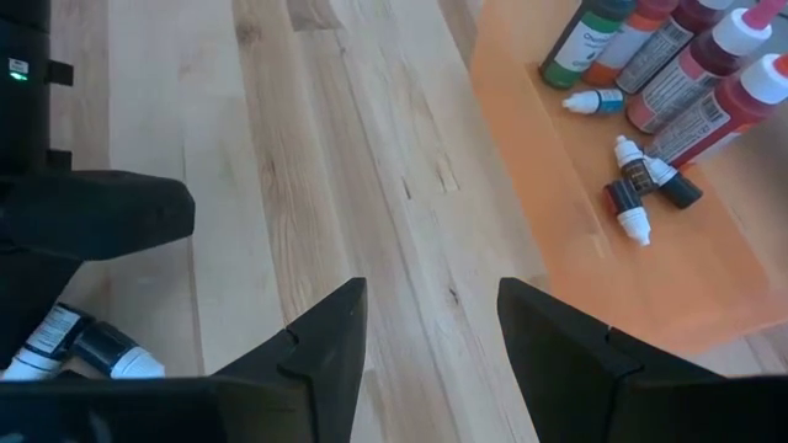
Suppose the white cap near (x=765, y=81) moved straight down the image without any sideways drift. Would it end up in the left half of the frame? no
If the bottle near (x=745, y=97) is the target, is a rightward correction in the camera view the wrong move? no
